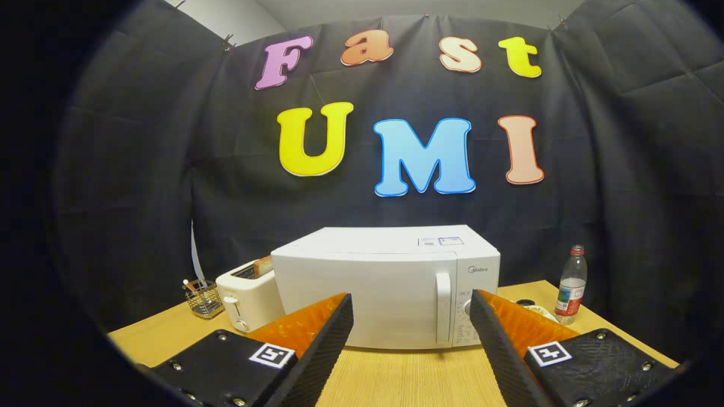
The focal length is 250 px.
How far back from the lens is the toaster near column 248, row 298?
0.436 m

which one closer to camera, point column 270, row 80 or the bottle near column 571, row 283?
the bottle near column 571, row 283

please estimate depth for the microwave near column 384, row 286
0.372 m

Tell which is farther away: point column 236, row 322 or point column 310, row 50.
point column 310, row 50

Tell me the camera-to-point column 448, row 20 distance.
0.777 m

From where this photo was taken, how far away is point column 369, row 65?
0.845 m

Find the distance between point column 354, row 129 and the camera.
0.849 m

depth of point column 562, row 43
0.575 m

